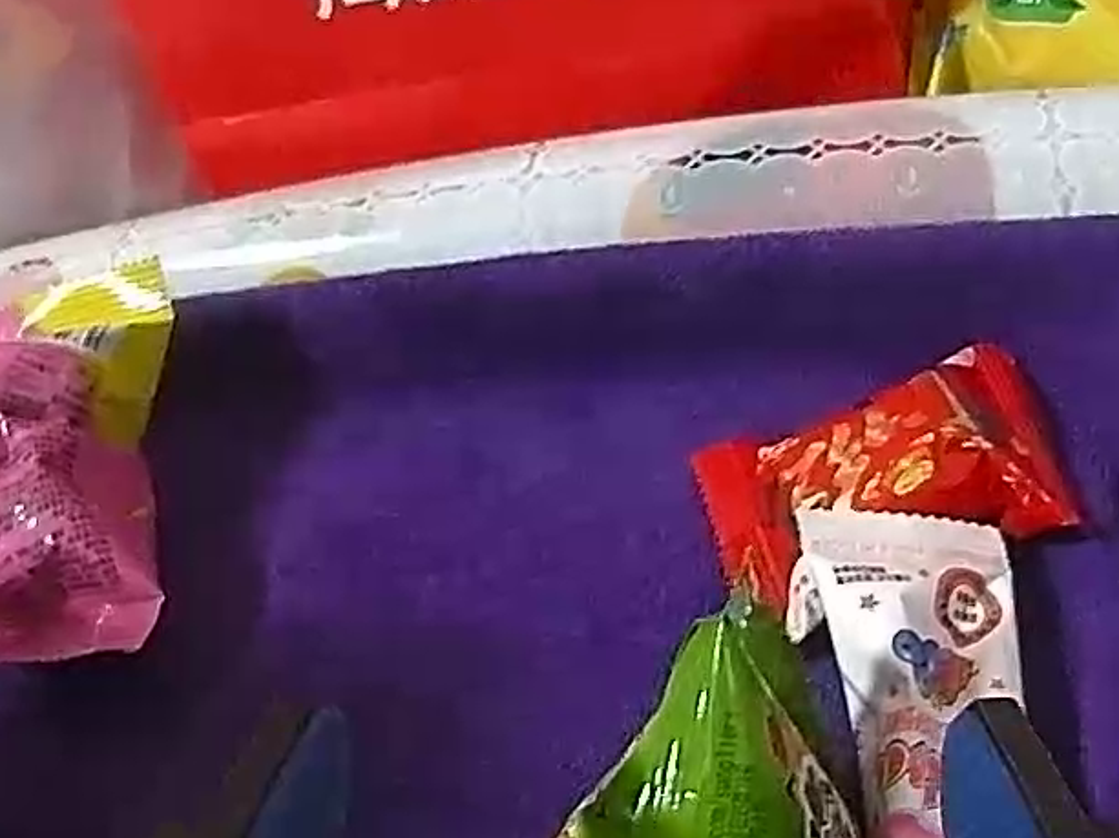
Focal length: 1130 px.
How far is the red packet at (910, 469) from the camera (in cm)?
21.4
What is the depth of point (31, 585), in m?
0.212
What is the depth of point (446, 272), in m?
0.256
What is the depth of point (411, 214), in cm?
26.5
